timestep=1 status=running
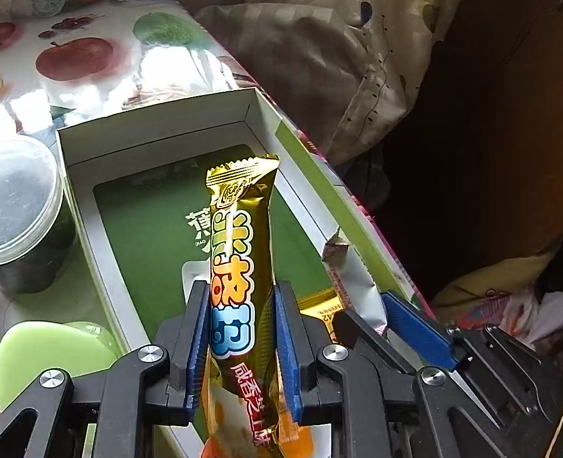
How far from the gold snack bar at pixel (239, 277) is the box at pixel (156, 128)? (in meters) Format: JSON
{"answer_m": 0.144}
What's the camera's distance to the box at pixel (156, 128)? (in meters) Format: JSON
{"answer_m": 0.203}
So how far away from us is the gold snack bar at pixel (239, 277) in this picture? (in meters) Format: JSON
{"answer_m": 0.110}
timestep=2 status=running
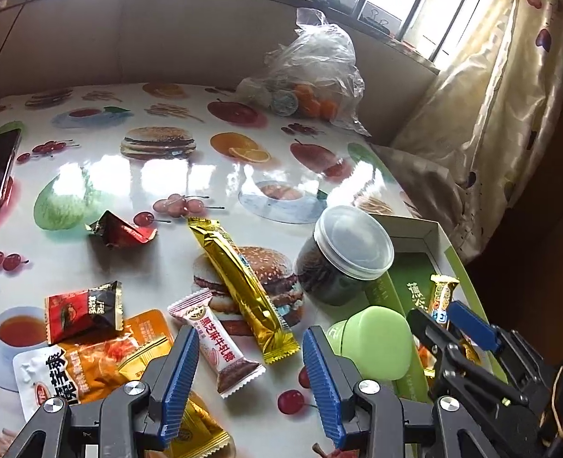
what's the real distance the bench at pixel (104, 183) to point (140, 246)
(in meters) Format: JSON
{"answer_m": 0.092}
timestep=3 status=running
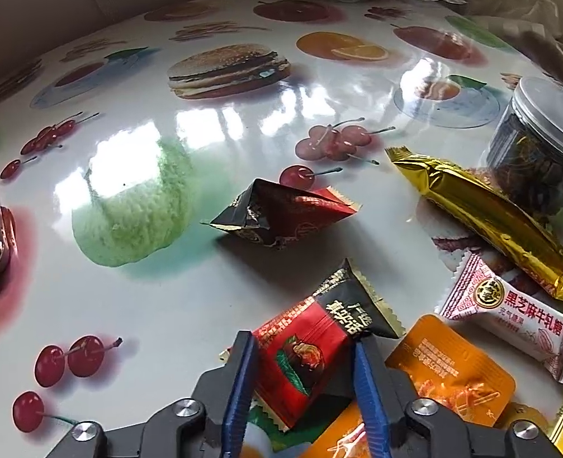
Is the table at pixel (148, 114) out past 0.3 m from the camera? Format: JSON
{"answer": false}
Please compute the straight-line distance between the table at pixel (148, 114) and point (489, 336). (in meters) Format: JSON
{"answer_m": 0.234}
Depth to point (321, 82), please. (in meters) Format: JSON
{"answer_m": 0.232}
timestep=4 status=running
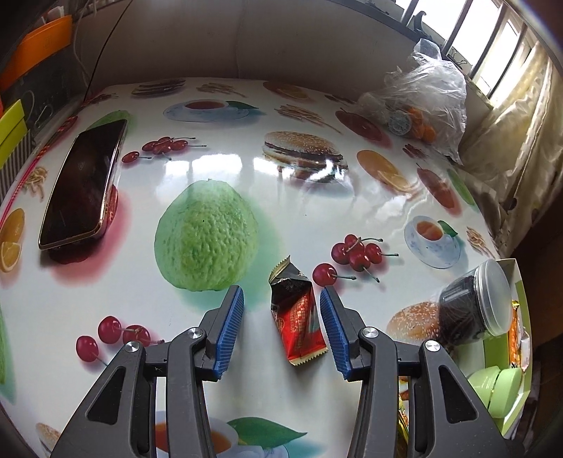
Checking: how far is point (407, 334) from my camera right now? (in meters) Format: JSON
{"answer_m": 0.135}
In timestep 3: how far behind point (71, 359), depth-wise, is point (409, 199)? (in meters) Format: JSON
{"answer_m": 0.050}
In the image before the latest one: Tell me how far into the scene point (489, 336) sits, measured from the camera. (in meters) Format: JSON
{"answer_m": 0.125}
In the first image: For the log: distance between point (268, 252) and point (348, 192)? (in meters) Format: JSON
{"answer_m": 0.154}
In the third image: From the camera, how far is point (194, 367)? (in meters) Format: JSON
{"answer_m": 0.121}
